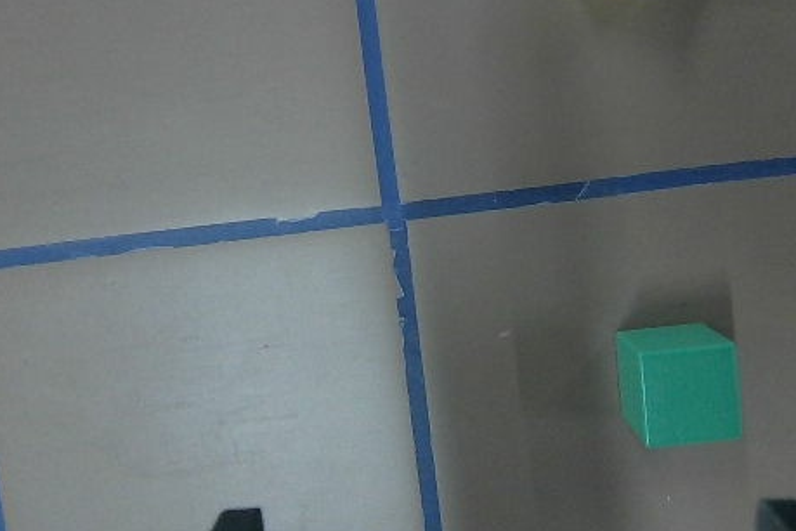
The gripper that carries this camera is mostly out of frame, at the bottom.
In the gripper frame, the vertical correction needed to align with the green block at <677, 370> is 0.036 m down.
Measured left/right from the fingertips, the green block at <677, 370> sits 0.101 m right.
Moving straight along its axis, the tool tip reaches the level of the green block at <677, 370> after 0.233 m.
